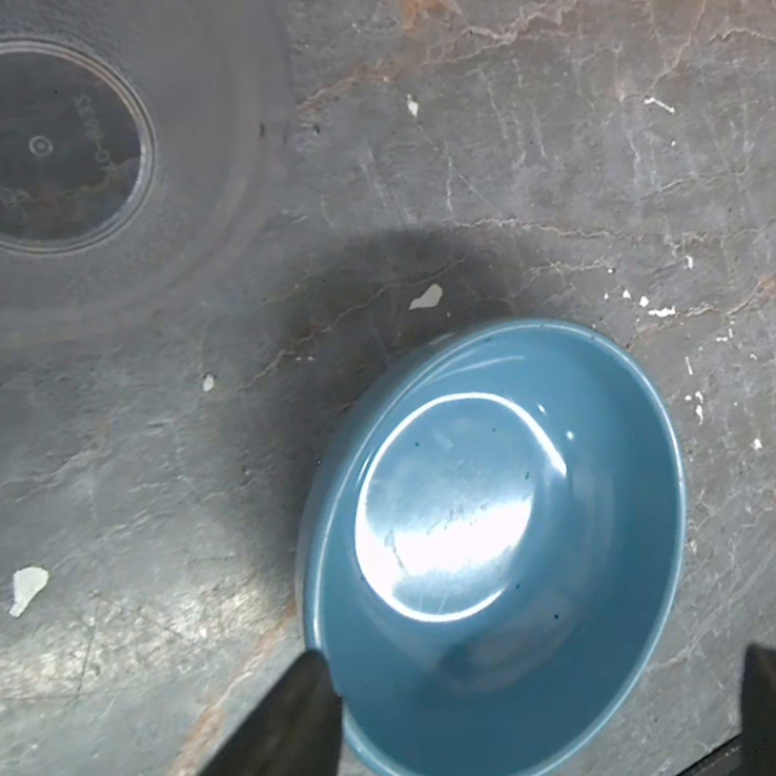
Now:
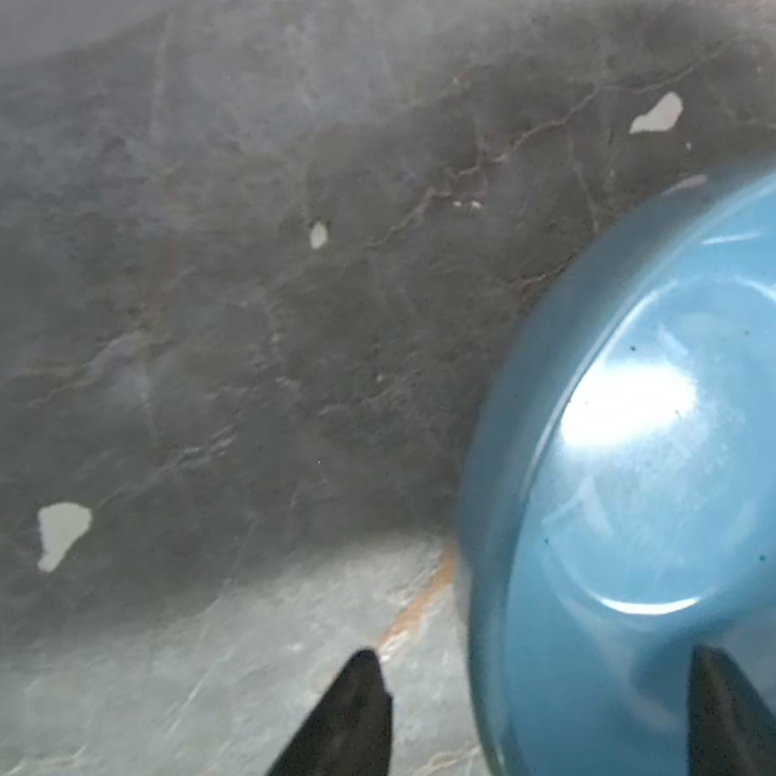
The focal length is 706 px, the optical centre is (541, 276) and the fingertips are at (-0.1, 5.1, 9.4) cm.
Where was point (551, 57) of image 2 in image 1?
[357, 268]
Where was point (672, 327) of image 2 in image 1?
[442, 429]
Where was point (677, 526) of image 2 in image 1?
[457, 563]
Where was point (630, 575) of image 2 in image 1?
[425, 599]
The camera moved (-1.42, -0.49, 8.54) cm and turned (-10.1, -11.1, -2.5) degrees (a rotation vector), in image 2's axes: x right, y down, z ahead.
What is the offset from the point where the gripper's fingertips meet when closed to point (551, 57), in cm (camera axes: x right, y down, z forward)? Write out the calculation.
In image 1: (357, 268)
Lens distortion: small, but non-square pixels can throw off triangulation
Estimated depth ≈ 12.2 cm
Right of the camera ≈ 0.2 cm
Down from the camera ≈ -3.5 cm
From the fingertips = (right, down, depth) - fingertips = (0.2, -3.5, 12.2) - (-0.1, 5.1, 9.4) = (0.3, -8.6, 2.8) cm
Between the fingers? no
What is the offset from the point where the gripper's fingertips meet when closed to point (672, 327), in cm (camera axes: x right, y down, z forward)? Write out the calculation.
In image 1: (442, 429)
Lens distortion: small
Without the rotation = (442, 429) rotated by (10.1, 11.1, 2.5) degrees = (577, 300)
Parallax in x = 577 - 672 = -95 px
Pixels from centre = 577 - 541 = 36 px
Depth = (focal length * move right - pixels from centre * move ahead) / parallax = (706 * (-1.42) - 36 * 8.54) / (-95) = (-1002.52 - 307.44) / (-95) = -1309.96 / (-95) = 13.8 cm
Right of the camera = (x - centre x) * depth / focal length = (672 - 541) * 13.8 / 706 = 2.6 cm
Down from the camera = (y - centre y) * depth / focal length = (327 - 276) * 13.8 / 706 = 1.0 cm
From the fingertips = (right, down, depth) - fingertips = (2.6, 1.0, 13.8) - (-0.1, 5.1, 9.4) = (2.7, -4.1, 4.4) cm
Between the fingers? no
